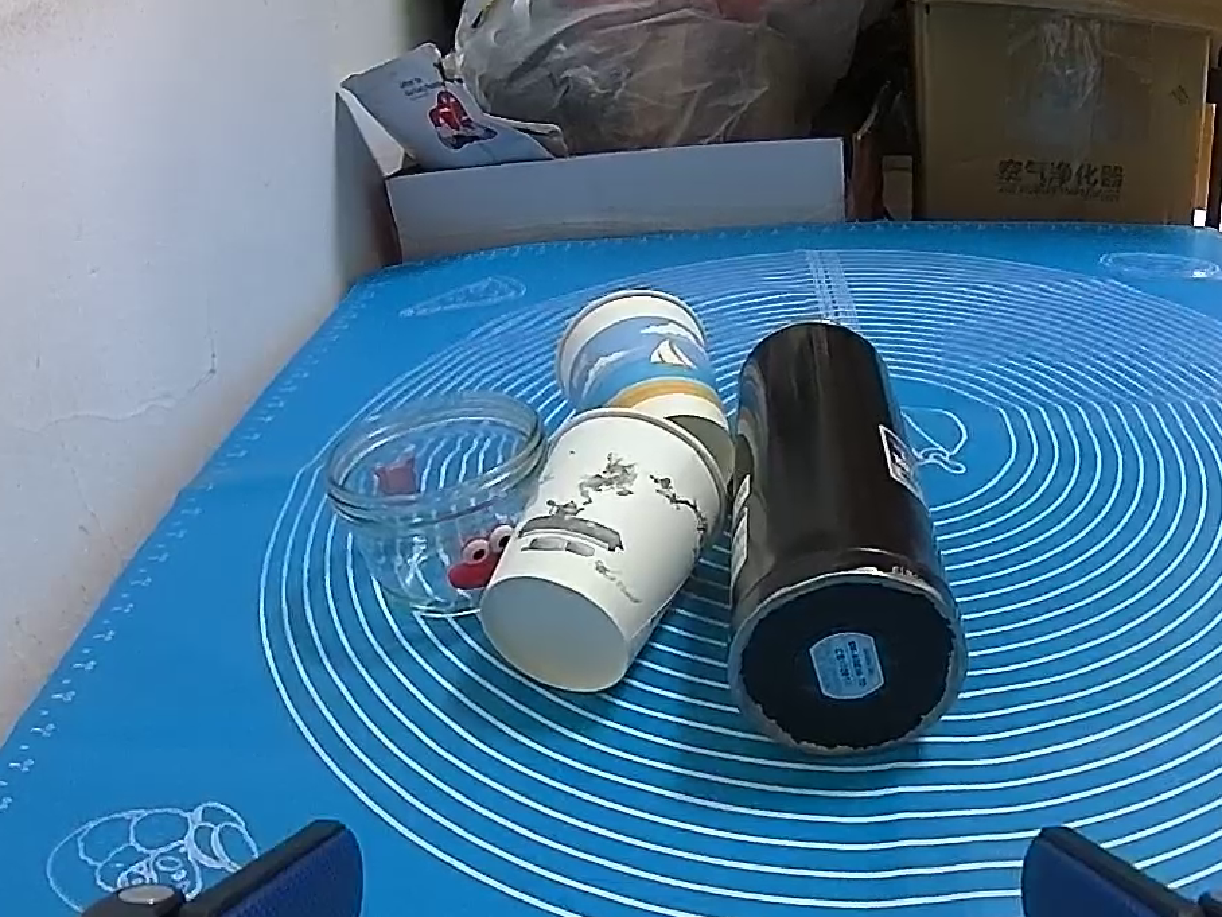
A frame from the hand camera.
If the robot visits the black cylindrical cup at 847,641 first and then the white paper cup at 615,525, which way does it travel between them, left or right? left
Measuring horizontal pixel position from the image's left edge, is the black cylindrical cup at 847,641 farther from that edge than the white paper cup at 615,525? yes
